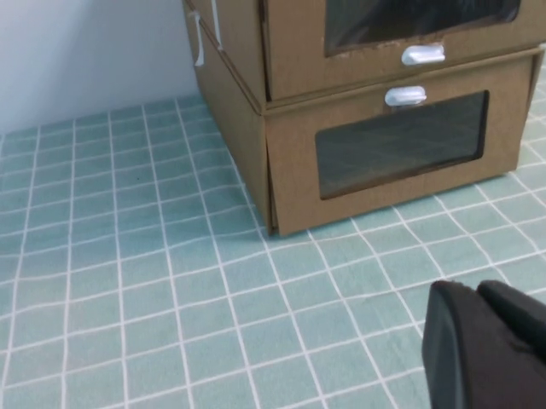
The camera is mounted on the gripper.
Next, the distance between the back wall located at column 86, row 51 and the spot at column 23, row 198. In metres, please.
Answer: around 0.217 m
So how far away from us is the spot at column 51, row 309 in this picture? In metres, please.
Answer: around 0.470 m
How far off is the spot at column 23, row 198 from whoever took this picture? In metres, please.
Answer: around 0.603 m
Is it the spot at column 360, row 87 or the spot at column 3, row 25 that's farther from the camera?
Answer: the spot at column 3, row 25
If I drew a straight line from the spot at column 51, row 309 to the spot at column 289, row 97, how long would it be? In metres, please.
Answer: around 0.284 m
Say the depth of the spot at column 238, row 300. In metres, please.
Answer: around 0.461 m
